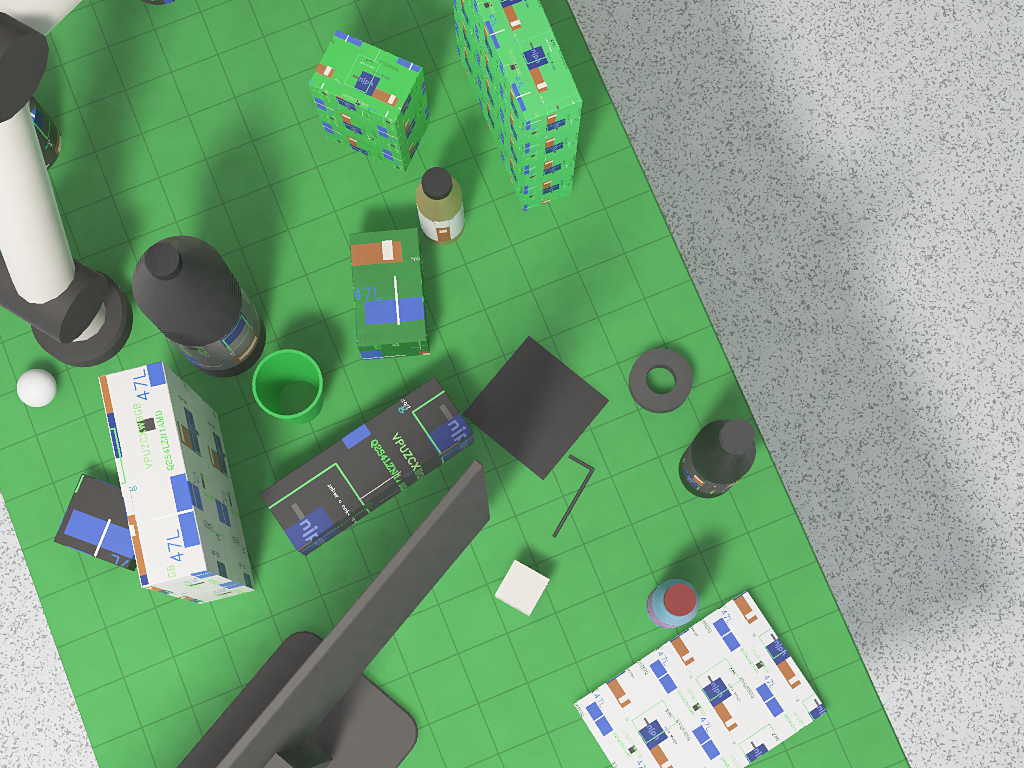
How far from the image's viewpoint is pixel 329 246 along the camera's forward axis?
171.8 centimetres

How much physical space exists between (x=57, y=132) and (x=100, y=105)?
0.06m

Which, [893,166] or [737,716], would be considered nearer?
[737,716]

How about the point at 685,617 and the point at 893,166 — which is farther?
the point at 893,166

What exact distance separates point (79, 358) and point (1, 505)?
2.495 ft

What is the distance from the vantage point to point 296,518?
62.61 inches

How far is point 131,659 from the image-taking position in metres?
1.64

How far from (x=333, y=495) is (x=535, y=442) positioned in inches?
8.78

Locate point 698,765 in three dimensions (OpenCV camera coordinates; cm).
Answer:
(18.6, 38.1, 160.4)

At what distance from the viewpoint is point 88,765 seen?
226.3 cm

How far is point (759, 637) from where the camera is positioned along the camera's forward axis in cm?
162.7

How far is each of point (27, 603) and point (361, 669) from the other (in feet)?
3.19

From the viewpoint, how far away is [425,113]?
5.580 feet

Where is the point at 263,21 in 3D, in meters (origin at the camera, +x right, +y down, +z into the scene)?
(-0.273, -0.398, 1.766)

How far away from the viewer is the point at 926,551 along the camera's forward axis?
2.32 meters

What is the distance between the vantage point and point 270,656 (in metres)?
1.64

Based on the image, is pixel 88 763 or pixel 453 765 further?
pixel 88 763
